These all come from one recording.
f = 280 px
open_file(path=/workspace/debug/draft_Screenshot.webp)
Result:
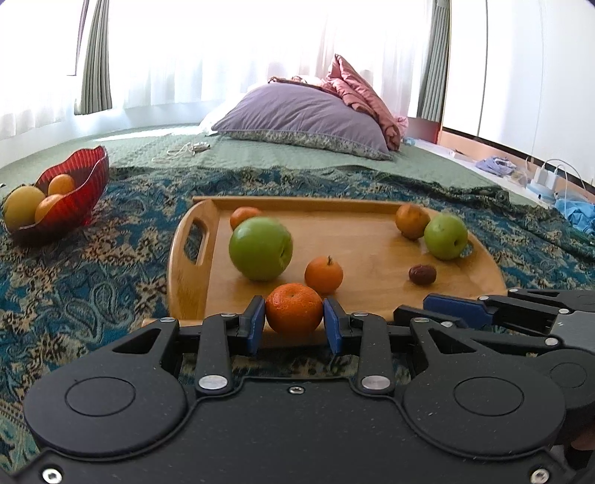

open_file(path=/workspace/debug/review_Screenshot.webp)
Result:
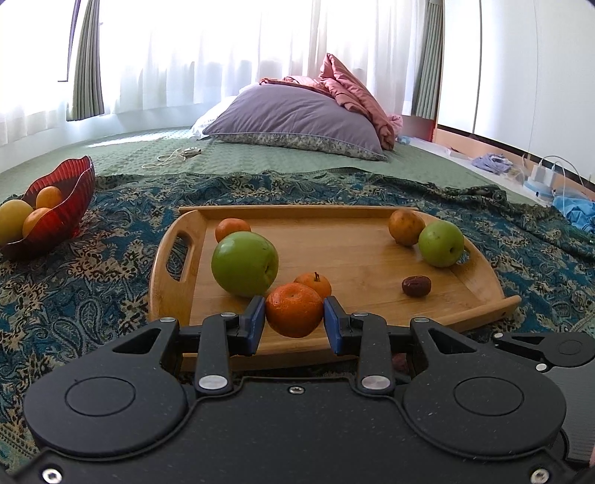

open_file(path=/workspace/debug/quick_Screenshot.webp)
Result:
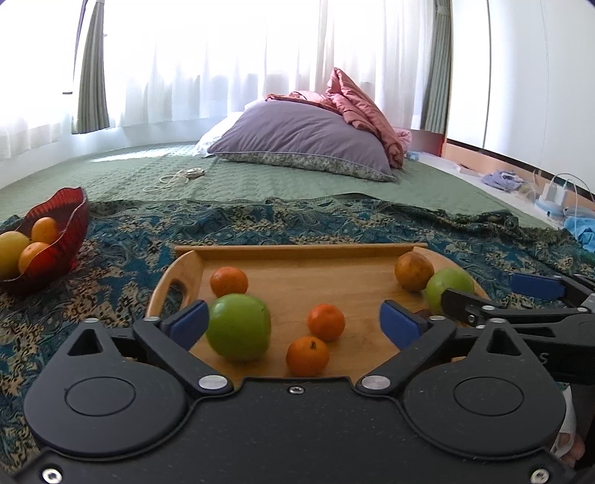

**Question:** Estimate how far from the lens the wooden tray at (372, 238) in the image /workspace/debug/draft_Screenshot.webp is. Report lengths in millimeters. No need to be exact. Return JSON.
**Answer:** {"result_mm": 348}

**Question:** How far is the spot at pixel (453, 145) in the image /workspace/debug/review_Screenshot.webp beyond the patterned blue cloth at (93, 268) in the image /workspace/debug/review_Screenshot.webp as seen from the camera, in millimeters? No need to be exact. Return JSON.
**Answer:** {"result_mm": 1159}

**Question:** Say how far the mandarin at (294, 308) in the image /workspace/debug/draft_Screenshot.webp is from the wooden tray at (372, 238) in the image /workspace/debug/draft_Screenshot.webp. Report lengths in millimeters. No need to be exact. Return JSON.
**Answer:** {"result_mm": 234}

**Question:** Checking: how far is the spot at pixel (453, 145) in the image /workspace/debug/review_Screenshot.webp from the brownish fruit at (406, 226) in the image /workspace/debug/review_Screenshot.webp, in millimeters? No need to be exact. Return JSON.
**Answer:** {"result_mm": 1461}

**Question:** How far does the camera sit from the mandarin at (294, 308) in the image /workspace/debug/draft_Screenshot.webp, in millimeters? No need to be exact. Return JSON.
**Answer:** {"result_mm": 139}

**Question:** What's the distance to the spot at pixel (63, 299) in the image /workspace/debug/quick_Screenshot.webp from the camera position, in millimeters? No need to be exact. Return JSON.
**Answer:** {"result_mm": 248}

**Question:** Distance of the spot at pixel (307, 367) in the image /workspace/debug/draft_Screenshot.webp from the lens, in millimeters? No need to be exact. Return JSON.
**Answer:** {"result_mm": 180}

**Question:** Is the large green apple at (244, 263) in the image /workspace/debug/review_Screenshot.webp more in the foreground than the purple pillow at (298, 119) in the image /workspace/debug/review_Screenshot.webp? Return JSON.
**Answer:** {"result": true}

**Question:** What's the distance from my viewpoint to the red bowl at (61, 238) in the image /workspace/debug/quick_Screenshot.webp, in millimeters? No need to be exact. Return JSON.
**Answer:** {"result_mm": 253}

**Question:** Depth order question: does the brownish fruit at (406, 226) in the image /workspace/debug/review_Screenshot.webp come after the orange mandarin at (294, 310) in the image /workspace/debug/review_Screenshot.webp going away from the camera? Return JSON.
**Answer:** {"result": true}

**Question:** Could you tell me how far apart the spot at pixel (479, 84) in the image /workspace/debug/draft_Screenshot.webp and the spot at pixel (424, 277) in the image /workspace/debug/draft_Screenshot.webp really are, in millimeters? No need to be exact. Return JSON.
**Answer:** {"result_mm": 1518}

